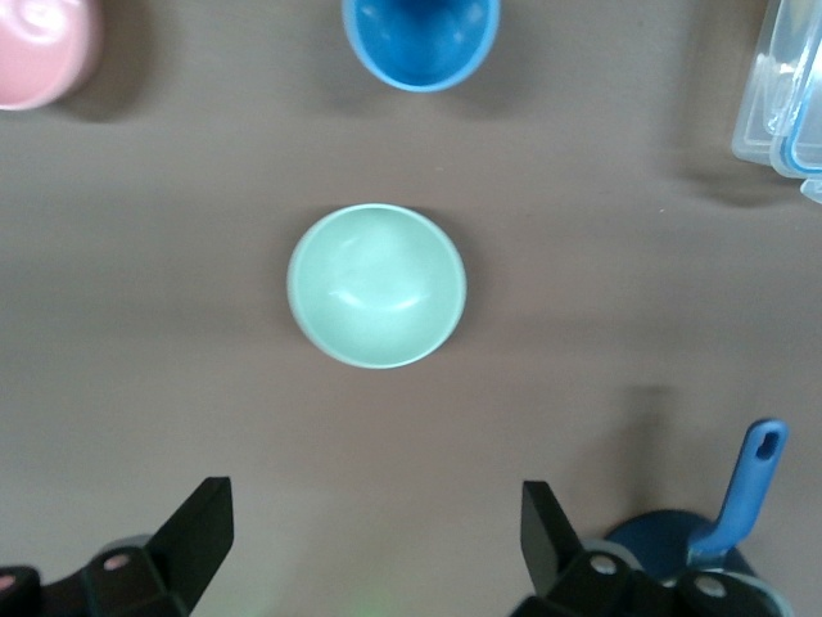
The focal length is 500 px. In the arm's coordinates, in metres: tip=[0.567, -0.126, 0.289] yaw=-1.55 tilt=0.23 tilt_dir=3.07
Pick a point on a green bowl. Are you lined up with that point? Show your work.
Green bowl: pixel (375, 270)
Spot straight below the gripper: (404, 268)
Offset right in the picture ≈ -0.025 m
Offset up in the picture ≈ -0.002 m
Picture right, in the arm's axes = (cos(yaw), sin(yaw)) = (cos(-1.55), sin(-1.55)) = (0.021, -1.000)
Picture up, in the arm's axes = (-sin(yaw), cos(yaw)) = (1.000, 0.021)
Move = offset right × picture right + offset up × picture up = -0.025 × (0.021, -1.000) + (-0.002) × (1.000, 0.021) = (-0.003, 0.025) m
Goal = tip + move = (0.567, -0.126) + (-0.003, 0.025) = (0.564, -0.101) m
Length of the move = √((-0.003)² + 0.025²) = 0.025 m
Lined up (within 0.02 m)? 0.025 ≥ 0.02, so no
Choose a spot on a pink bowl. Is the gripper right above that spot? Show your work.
Pink bowl: pixel (49, 37)
Spot straight below the gripper: (404, 268)
Offset right in the picture ≈ -0.258 m
Offset up in the picture ≈ 0.180 m
Picture right, in the arm's axes = (cos(yaw), sin(yaw)) = (cos(-1.55), sin(-1.55)) = (0.021, -1.000)
Picture up, in the arm's axes = (-sin(yaw), cos(yaw)) = (1.000, 0.021)
Move = offset right × picture right + offset up × picture up = -0.258 × (0.021, -1.000) + 0.180 × (1.000, 0.021) = (0.175, 0.262) m
Goal = tip + move = (0.567, -0.126) + (0.175, 0.262) = (0.742, 0.136) m
Length of the move = √(0.175² + 0.262²) = 0.315 m
Lined up (within 0.02 m)? 0.315 ≥ 0.02, so no
